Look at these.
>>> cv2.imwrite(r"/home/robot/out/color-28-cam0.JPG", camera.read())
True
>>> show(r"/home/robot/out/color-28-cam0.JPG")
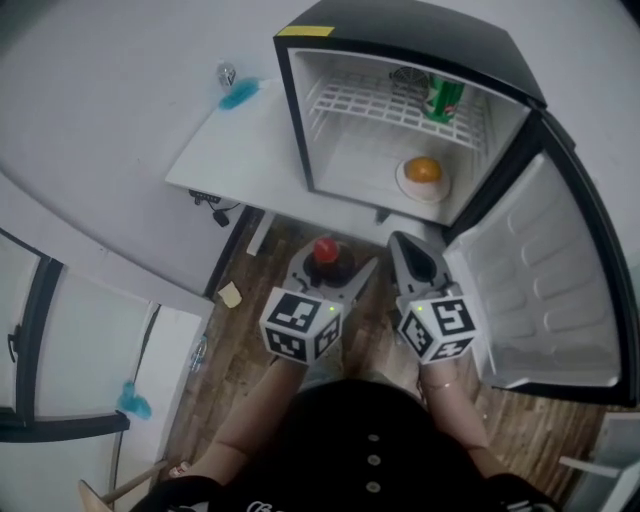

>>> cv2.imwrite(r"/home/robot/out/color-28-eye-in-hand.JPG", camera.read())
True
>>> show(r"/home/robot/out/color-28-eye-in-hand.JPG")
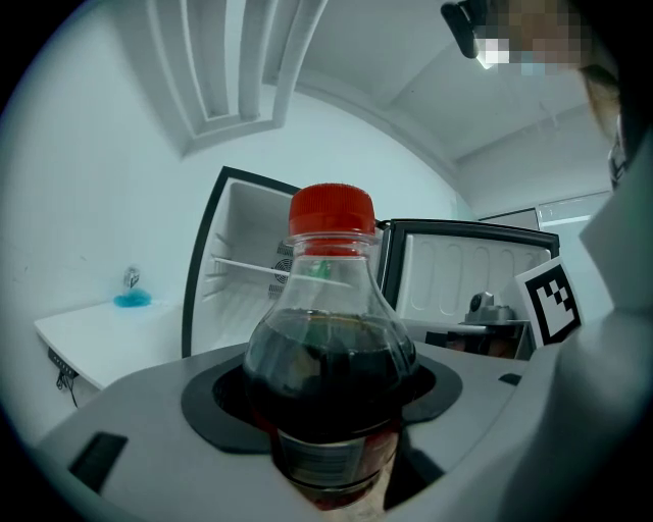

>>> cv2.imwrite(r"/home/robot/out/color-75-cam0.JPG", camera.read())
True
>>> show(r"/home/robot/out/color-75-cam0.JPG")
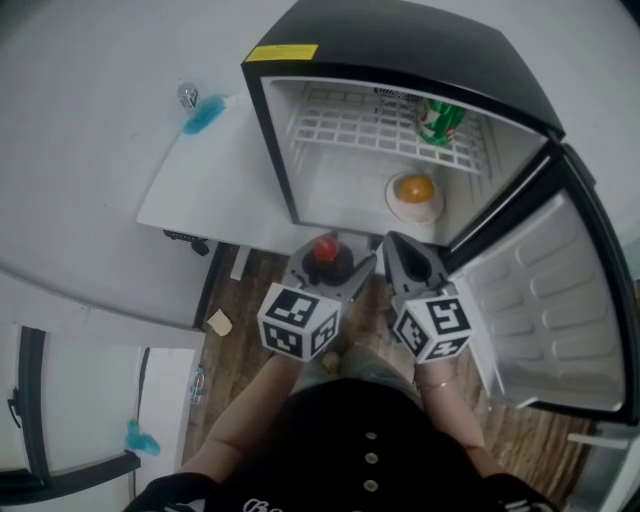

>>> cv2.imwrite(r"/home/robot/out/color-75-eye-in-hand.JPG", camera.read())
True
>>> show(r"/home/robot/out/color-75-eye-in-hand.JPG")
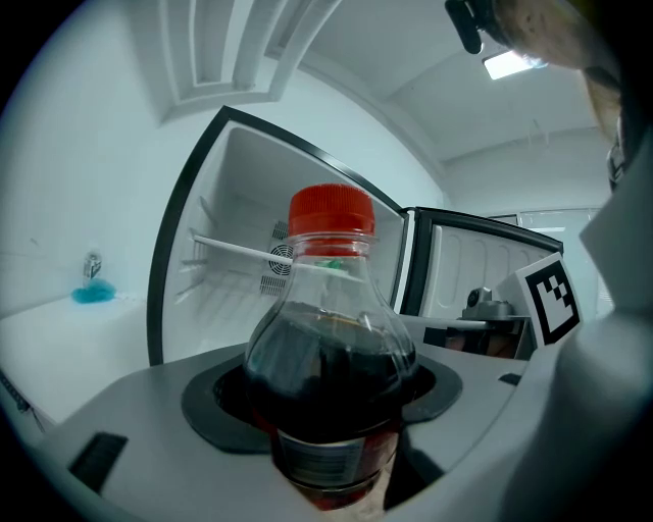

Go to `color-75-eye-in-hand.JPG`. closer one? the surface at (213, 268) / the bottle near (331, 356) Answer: the bottle near (331, 356)
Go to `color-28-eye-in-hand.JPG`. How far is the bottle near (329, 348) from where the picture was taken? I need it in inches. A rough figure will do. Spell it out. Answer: three inches
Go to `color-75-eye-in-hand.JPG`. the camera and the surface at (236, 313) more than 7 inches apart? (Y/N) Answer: Y
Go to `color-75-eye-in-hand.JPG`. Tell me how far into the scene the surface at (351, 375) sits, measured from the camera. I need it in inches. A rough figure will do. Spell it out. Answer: three inches
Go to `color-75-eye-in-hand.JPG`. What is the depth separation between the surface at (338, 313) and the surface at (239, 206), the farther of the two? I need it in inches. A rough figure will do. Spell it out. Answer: nine inches
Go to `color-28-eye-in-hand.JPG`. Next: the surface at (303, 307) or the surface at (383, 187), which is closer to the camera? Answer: the surface at (303, 307)
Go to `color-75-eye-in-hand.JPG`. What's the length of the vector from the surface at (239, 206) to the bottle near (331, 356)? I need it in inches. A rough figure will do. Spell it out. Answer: fifteen inches
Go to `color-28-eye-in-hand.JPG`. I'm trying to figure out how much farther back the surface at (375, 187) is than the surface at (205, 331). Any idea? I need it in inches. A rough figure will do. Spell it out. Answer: twenty-nine inches
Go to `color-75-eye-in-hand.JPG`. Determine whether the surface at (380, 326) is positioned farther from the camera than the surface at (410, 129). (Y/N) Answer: N
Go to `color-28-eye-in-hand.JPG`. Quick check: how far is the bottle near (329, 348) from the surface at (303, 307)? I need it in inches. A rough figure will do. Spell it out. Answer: one inch
